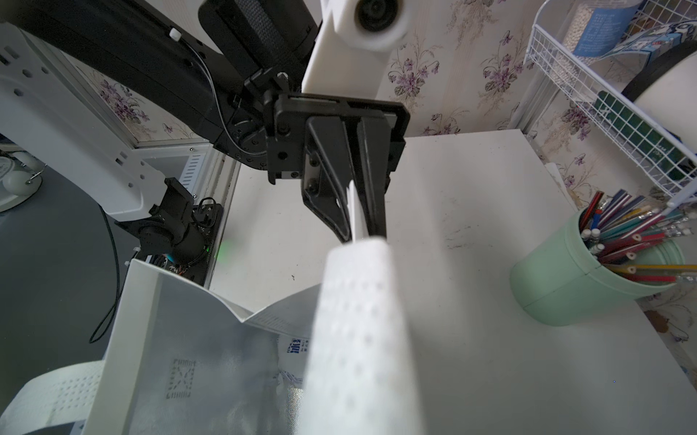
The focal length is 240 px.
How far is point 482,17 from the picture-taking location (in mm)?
477

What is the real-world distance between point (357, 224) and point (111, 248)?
23.30 inches

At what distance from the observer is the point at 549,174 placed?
1.784 feet

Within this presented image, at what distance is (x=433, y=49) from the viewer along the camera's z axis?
20.41 inches

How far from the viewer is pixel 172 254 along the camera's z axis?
0.397 meters

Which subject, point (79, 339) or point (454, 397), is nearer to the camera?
point (454, 397)

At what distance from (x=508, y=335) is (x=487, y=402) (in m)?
0.095

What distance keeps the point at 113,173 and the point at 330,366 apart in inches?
13.79

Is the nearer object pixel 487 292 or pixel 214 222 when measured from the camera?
pixel 487 292

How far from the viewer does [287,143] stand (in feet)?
0.526

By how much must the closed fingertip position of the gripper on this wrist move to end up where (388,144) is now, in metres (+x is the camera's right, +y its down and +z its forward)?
(0.023, -0.093, 0.058)

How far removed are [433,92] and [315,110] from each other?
539mm

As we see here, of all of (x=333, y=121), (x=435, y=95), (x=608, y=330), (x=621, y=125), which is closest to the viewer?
(x=333, y=121)

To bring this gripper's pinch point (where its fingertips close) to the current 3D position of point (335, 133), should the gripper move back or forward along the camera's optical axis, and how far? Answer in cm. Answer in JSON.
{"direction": "forward", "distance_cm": 5.0}

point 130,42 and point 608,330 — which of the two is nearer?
point 130,42

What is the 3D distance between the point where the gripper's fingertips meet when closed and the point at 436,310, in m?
0.341

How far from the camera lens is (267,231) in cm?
48.2

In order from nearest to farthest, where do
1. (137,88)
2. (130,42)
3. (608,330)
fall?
(130,42), (137,88), (608,330)

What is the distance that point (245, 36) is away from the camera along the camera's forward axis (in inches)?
7.11

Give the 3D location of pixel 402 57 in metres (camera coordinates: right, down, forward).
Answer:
(0.110, -0.319, 0.526)

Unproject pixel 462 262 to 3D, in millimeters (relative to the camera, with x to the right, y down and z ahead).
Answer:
(199, 77, 437)

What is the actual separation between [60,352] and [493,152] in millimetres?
887

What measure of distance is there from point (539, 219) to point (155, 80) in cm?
61.0

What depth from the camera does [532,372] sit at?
345 mm

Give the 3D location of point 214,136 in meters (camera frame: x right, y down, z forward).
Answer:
(-0.126, -0.068, 0.225)

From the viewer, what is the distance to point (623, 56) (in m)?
0.285

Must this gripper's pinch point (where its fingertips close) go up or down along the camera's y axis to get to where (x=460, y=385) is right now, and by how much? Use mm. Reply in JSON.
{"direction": "down", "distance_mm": 169}
